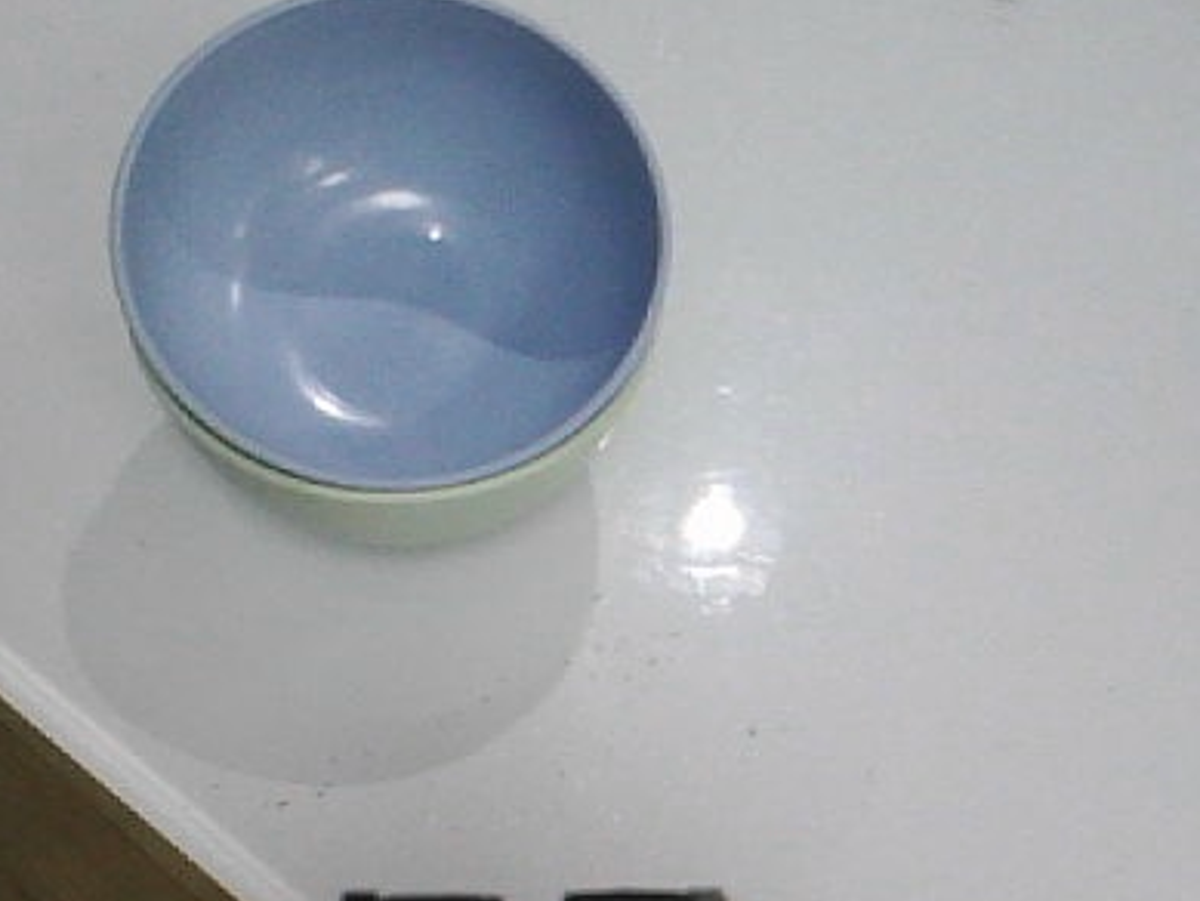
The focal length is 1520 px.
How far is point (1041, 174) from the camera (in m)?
0.491
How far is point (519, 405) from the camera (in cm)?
40.4
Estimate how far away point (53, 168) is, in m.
0.474
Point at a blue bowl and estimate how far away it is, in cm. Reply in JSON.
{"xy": [387, 223], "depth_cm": 42.6}
